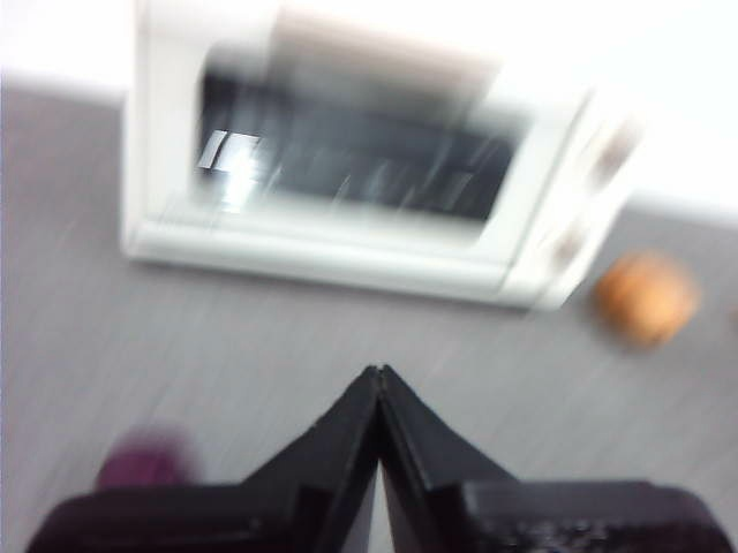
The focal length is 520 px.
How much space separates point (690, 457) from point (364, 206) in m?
0.291

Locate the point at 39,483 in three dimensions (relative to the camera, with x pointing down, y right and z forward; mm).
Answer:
(97, -158, 245)

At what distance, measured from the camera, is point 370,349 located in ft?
1.269

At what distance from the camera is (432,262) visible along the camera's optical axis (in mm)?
423

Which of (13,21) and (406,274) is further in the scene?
(13,21)

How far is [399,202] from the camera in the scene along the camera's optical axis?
389 mm

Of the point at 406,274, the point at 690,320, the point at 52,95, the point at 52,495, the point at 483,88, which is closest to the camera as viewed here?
the point at 52,495

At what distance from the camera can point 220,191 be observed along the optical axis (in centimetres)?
36.5

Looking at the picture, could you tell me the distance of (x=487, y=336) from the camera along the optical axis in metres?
0.439

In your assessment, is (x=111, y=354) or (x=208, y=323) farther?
(x=208, y=323)

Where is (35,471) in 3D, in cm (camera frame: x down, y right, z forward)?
(9.3, -16.3, 24.9)

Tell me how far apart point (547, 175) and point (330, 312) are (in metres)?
0.196

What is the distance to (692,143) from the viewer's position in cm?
85.7

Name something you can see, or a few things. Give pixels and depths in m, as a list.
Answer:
- potato (648, 298): 0.453 m

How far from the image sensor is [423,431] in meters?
0.094

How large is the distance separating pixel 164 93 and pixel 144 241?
0.107 meters

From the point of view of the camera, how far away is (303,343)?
14.78 inches

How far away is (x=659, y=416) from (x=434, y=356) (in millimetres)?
178
